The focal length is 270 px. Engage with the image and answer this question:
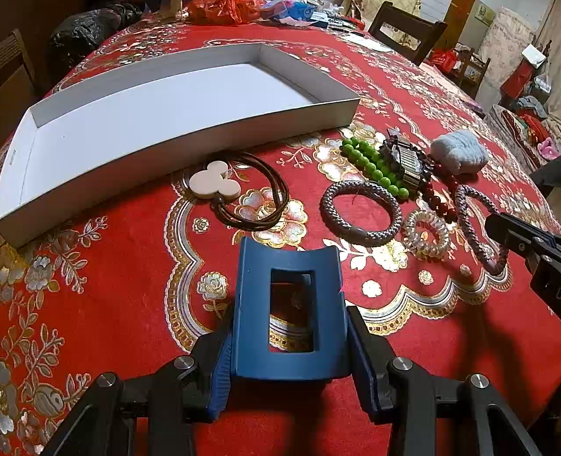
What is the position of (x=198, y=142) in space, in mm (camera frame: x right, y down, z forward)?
(-59, -62, 180)

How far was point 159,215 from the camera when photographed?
16.5 cm

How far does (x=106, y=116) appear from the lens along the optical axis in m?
0.233

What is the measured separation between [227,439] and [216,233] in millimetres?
117

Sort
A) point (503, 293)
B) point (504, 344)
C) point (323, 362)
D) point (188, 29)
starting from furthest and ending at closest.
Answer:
1. point (188, 29)
2. point (503, 293)
3. point (504, 344)
4. point (323, 362)

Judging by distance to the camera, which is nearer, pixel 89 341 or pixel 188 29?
pixel 89 341

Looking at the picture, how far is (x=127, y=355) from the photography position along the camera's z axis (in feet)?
0.362

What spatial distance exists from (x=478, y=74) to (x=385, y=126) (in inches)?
139.09

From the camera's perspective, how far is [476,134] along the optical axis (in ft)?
1.187

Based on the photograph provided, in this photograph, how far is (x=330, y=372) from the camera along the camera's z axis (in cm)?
9.1

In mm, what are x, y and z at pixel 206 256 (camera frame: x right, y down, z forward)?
(-43, 16, 152)

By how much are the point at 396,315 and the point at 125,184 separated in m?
0.199

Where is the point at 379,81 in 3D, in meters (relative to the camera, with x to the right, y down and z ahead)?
(0.166, -0.256, 0.395)

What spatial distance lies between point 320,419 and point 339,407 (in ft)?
0.039

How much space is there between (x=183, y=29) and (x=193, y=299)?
2.260 feet

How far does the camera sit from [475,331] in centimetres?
14.2

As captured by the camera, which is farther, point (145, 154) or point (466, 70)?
point (466, 70)

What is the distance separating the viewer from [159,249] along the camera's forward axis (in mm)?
150

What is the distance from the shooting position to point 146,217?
0.536 feet

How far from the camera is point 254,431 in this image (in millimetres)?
98

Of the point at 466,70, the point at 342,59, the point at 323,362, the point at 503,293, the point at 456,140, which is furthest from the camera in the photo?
the point at 466,70

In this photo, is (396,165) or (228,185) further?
(396,165)
